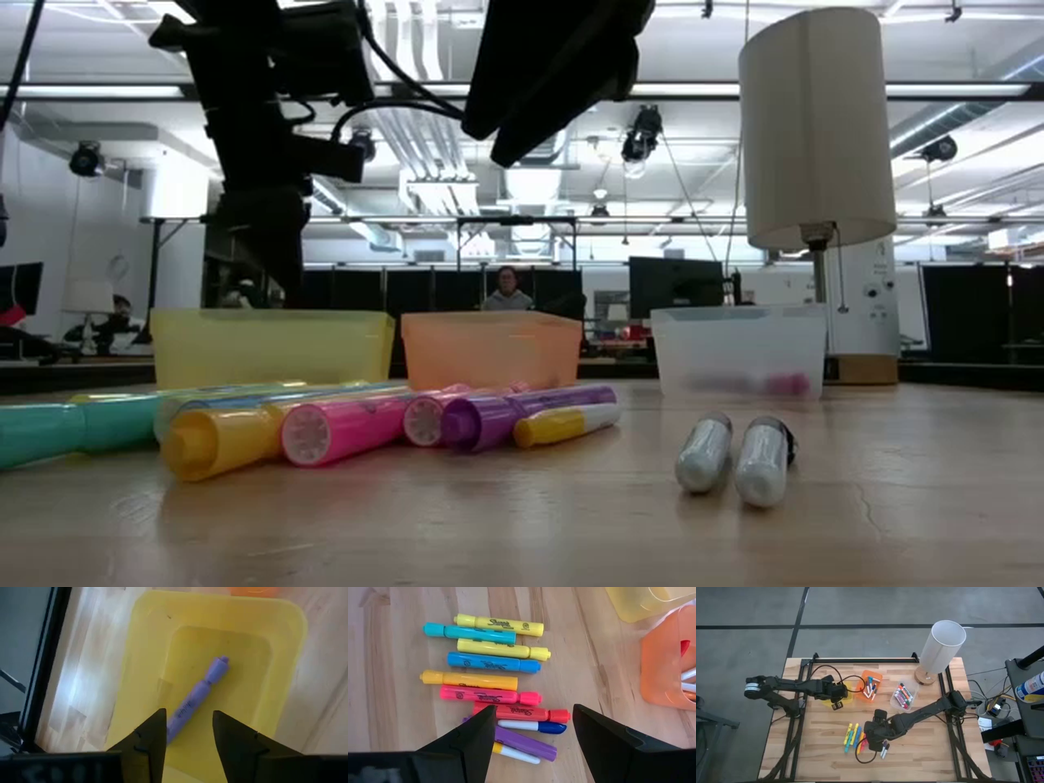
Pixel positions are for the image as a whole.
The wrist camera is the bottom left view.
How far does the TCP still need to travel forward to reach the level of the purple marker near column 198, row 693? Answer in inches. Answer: 2.6 in
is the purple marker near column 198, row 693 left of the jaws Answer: no
